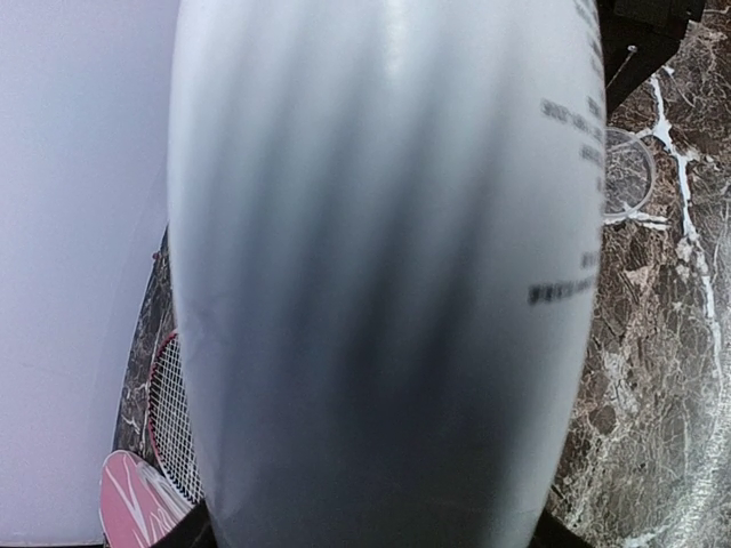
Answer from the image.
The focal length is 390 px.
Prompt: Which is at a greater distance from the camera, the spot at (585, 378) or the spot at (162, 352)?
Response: The spot at (162, 352).

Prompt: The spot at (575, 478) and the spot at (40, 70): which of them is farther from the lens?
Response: The spot at (40, 70).

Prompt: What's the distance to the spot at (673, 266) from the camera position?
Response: 17.4 cm.

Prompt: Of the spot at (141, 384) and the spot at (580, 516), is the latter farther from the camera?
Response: No.

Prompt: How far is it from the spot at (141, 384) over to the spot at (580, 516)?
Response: 52.9 cm.

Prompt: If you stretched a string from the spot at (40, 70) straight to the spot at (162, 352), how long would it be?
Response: 43.3 cm.

